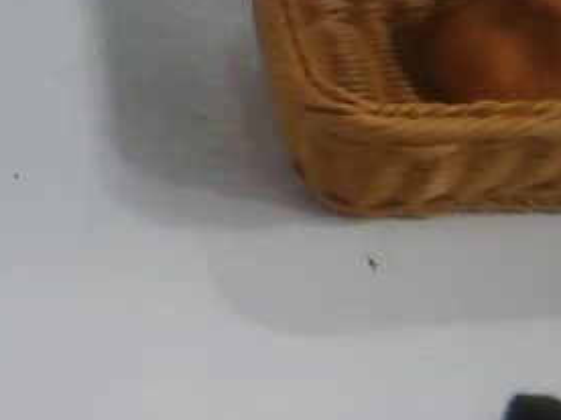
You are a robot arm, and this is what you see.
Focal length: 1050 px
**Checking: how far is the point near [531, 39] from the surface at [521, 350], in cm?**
14.4 cm

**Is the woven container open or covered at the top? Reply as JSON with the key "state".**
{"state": "open"}

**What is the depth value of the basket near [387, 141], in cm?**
41.5 cm

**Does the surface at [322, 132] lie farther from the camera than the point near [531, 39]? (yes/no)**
No

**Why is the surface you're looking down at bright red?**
The surface isn't red; it's white or pale grey.

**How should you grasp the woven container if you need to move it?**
Gently, by its rim

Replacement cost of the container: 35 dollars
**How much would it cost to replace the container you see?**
35 dollars

